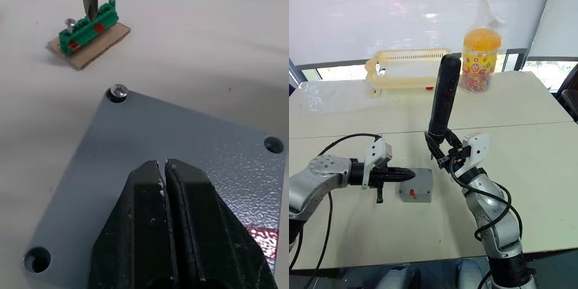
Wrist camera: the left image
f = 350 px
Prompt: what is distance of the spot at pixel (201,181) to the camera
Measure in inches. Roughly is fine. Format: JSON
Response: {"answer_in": 3}

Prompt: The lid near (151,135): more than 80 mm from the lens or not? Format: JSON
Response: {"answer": true}

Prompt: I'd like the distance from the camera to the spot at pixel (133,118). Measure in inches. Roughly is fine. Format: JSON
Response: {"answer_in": 5}

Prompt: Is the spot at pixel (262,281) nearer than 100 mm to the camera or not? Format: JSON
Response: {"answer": true}

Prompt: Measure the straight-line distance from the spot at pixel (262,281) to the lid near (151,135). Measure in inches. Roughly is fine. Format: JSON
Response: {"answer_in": 3}

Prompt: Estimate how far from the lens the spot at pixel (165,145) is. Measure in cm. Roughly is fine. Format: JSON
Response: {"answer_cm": 12}

